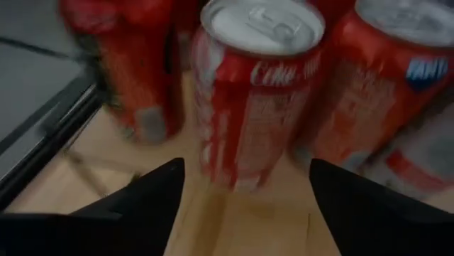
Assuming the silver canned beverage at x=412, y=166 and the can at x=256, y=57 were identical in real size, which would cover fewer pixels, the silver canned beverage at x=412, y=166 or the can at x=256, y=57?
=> the silver canned beverage
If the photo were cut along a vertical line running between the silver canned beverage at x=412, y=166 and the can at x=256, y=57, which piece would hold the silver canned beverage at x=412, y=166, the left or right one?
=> right
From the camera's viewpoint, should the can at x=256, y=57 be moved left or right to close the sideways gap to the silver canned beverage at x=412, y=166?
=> right
